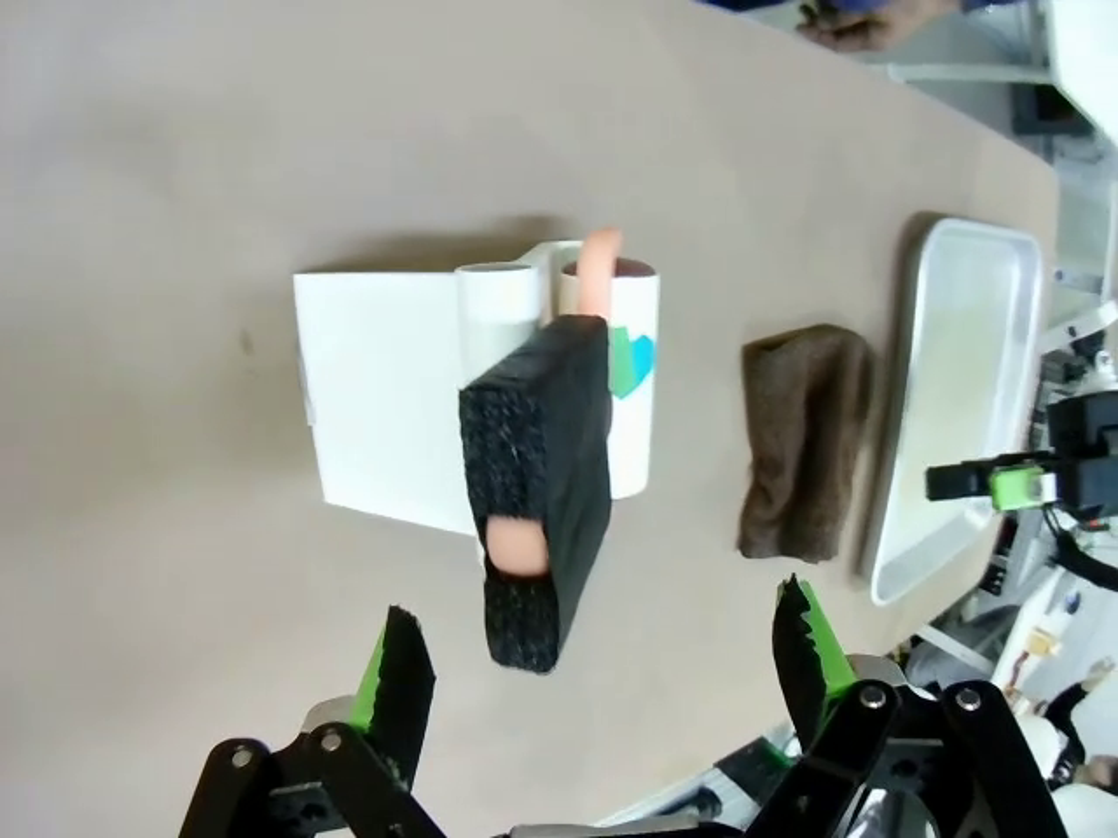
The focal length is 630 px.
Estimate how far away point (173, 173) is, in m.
0.194
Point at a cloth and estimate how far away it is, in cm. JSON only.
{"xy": [809, 376], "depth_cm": 40.8}
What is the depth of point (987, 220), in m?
0.512
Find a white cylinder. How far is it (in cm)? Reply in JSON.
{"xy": [502, 295], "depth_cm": 18.7}
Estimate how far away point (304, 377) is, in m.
0.250
